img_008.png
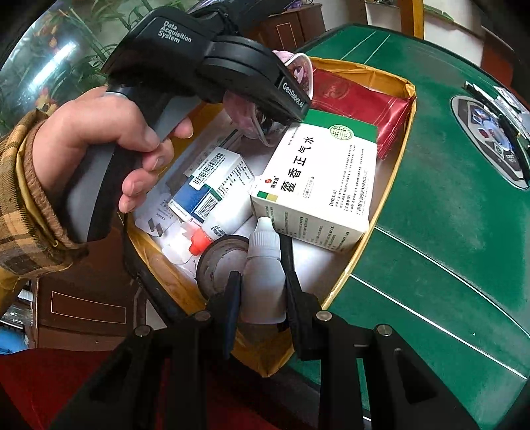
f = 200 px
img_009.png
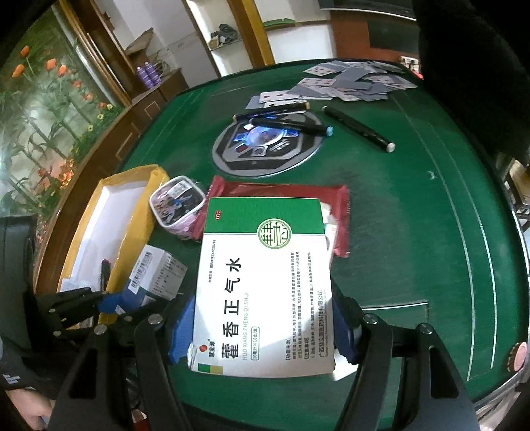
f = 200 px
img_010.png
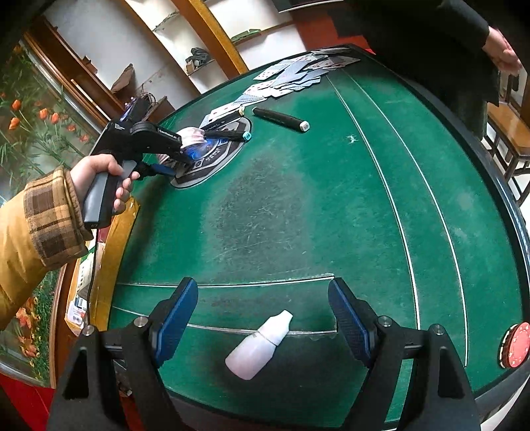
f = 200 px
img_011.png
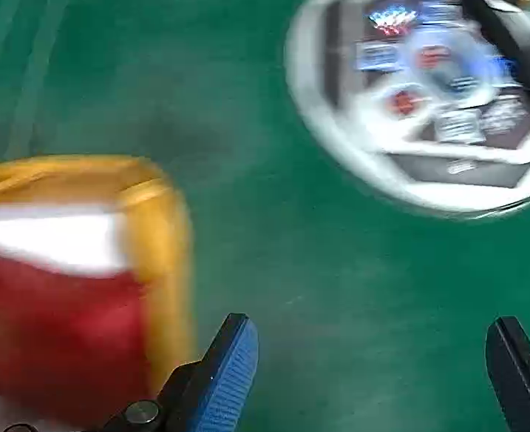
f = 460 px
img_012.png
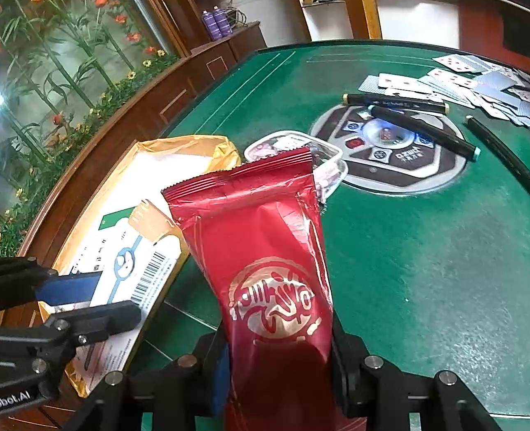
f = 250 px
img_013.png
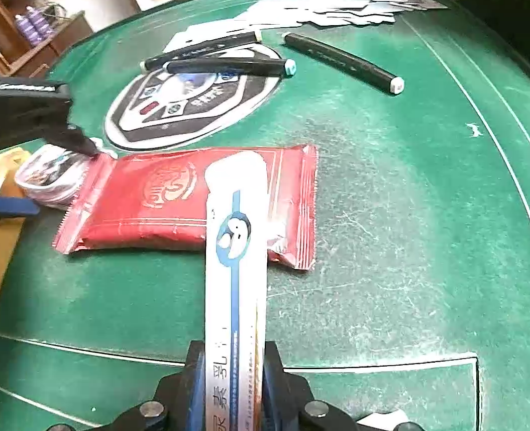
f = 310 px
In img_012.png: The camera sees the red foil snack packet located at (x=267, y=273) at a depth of 4.0 inches.
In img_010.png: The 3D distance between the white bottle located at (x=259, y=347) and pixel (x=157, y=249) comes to 8.9 inches.
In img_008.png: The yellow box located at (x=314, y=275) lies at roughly 5.8 inches from the camera.
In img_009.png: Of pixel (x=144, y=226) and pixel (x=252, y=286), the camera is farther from pixel (x=144, y=226).
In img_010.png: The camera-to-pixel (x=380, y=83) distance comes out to 10.4 inches.
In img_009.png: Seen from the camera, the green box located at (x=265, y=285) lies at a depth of 3.9 inches.
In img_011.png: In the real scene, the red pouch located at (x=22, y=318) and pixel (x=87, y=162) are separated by 2.8 inches, point to point.
